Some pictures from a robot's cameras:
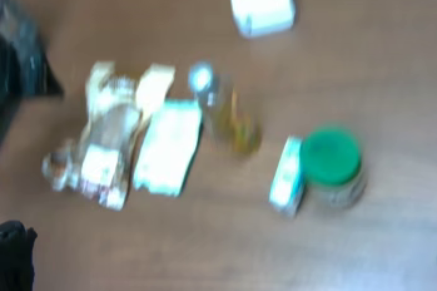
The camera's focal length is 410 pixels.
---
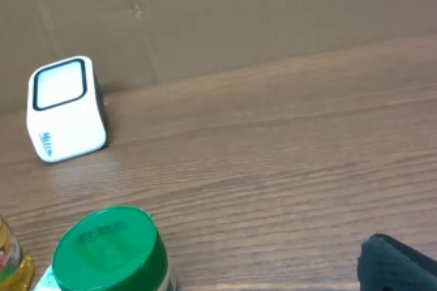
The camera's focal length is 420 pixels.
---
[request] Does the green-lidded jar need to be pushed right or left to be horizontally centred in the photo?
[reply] right
